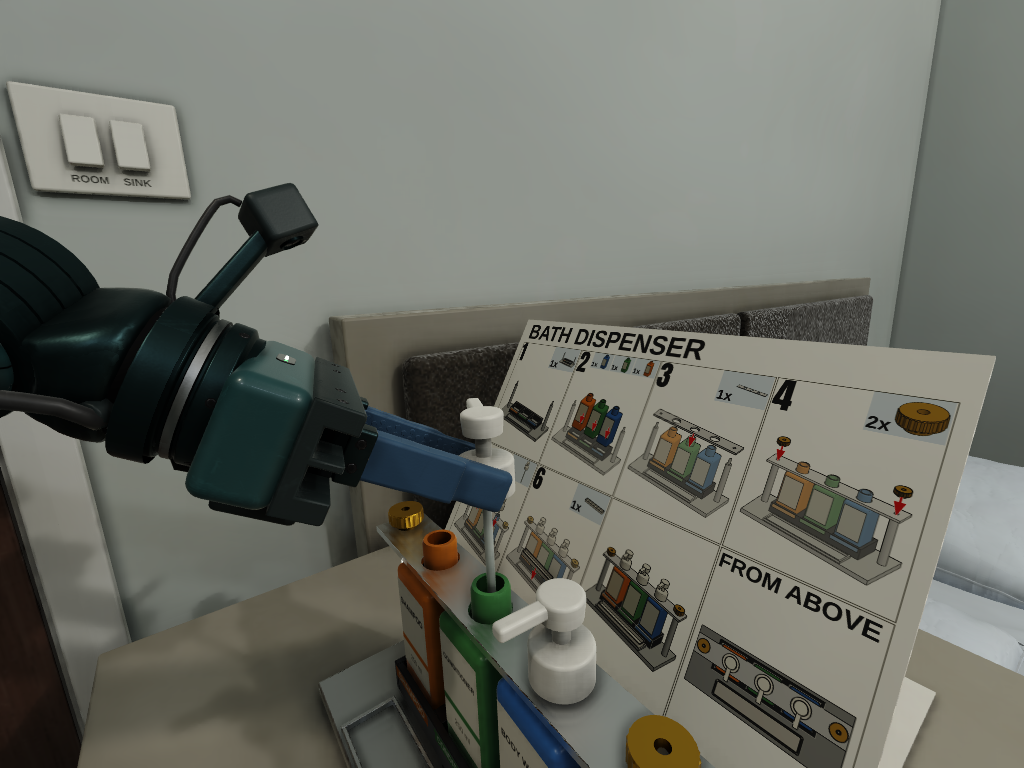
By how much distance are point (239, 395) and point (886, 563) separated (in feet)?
1.121

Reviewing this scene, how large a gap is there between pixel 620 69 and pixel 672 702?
0.893m

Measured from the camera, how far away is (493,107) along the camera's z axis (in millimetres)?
660

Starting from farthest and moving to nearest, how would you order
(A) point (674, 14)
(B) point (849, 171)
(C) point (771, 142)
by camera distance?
(B) point (849, 171), (C) point (771, 142), (A) point (674, 14)

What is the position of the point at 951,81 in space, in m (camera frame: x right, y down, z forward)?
(1.523, -1.048, 1.601)

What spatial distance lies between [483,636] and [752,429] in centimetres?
24.0

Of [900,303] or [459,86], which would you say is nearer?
[459,86]

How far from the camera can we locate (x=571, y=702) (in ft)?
0.692

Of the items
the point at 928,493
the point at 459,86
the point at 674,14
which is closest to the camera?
the point at 928,493

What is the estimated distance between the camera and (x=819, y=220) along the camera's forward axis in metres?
1.318

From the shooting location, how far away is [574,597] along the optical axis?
21.3 centimetres

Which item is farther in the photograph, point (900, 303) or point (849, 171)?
point (900, 303)

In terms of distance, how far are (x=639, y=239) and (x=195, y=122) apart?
703 mm

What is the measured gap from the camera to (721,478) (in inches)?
13.76

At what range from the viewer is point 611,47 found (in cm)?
76.9

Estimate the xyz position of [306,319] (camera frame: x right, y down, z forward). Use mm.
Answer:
(-249, -78, 559)

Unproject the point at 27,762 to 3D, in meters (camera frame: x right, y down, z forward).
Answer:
(-0.496, 0.387, 0.473)

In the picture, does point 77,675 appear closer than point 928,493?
No

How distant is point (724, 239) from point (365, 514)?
95.7 cm

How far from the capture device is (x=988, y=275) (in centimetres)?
160.4

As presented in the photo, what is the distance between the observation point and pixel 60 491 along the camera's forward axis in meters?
0.442

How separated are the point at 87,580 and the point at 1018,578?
129.5 centimetres

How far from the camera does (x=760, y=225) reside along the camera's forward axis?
1.135 meters
